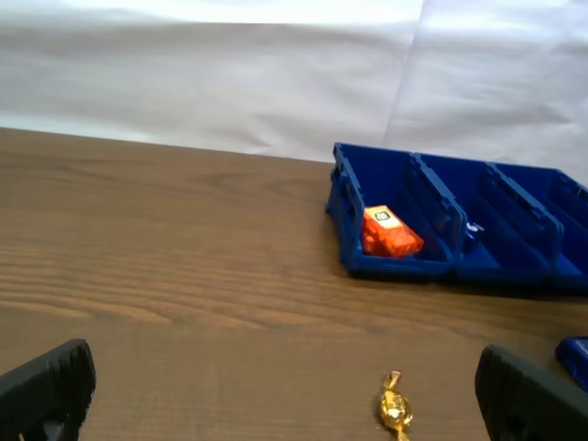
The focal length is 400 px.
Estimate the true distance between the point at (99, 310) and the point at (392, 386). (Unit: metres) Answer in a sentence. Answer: Measured in 3D, the distance from the point at (99, 310) to the point at (392, 386) is 0.233 metres.
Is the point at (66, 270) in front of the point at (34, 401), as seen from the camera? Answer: no
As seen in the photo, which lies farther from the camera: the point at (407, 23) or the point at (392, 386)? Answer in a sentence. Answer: Ranking the point at (407, 23) and the point at (392, 386) by depth, the farther comes out as the point at (407, 23).
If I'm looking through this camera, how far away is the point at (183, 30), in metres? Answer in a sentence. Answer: Seen from the camera, the point at (183, 30) lies at a depth of 0.516 metres.
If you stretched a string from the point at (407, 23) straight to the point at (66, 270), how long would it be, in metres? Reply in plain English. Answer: Straight-line distance, the point at (407, 23) to the point at (66, 270): 0.500 metres.
